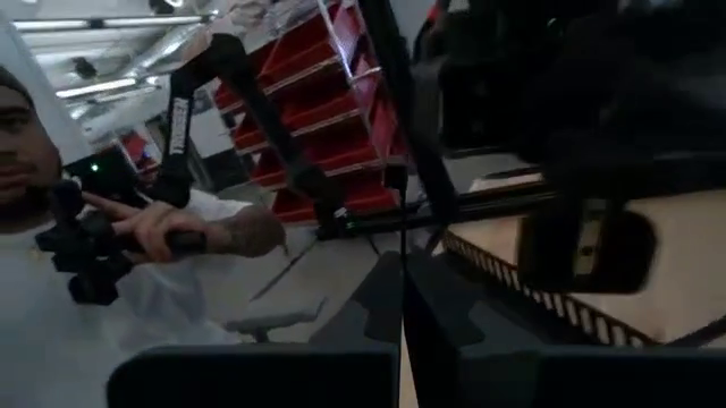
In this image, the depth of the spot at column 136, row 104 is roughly 148.7 inches.
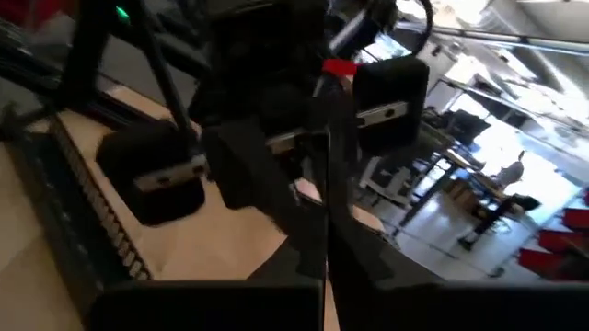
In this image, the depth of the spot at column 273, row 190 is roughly 6.3 inches.
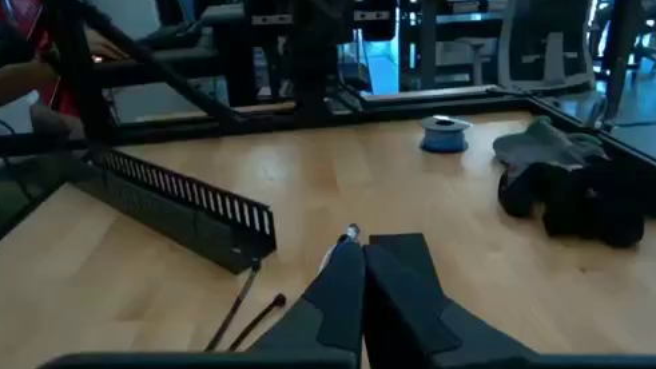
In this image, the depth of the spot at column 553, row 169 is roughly 17.1 inches.
